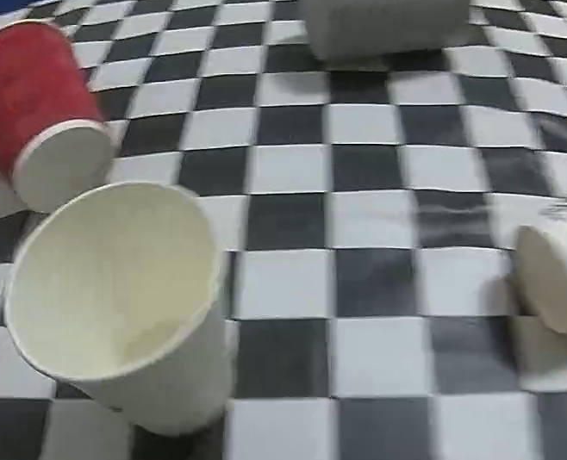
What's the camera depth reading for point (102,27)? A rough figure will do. 45 centimetres
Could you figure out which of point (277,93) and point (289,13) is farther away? point (289,13)
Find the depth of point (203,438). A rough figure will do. 21 centimetres
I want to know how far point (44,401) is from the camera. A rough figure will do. 23 centimetres
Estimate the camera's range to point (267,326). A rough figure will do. 24 centimetres
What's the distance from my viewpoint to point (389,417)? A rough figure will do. 21 centimetres
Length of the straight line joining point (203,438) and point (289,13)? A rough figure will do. 35 centimetres
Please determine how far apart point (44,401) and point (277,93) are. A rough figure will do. 24 centimetres
